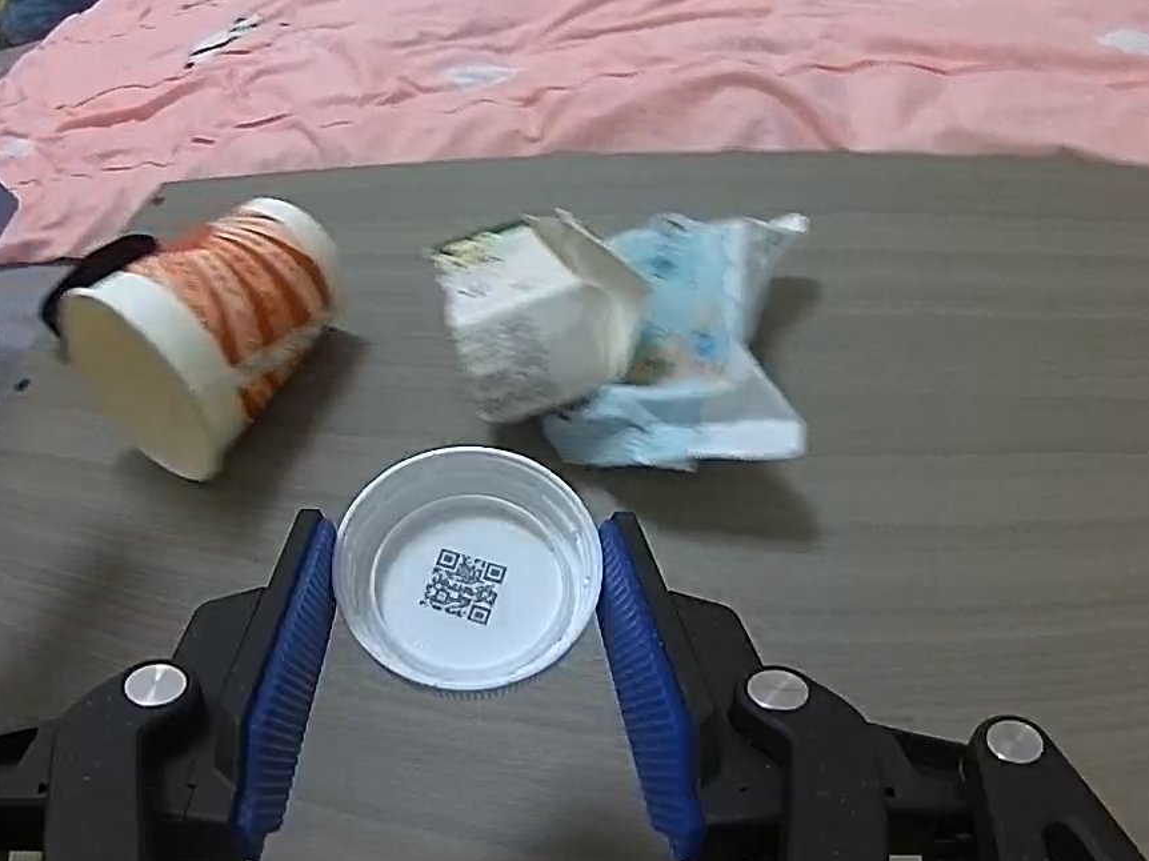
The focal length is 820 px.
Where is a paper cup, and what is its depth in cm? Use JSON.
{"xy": [187, 340], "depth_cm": 22.3}
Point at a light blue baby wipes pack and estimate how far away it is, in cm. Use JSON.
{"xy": [699, 393], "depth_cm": 20.0}
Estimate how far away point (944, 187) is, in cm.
28.8
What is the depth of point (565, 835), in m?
0.16
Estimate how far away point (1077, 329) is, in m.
0.22
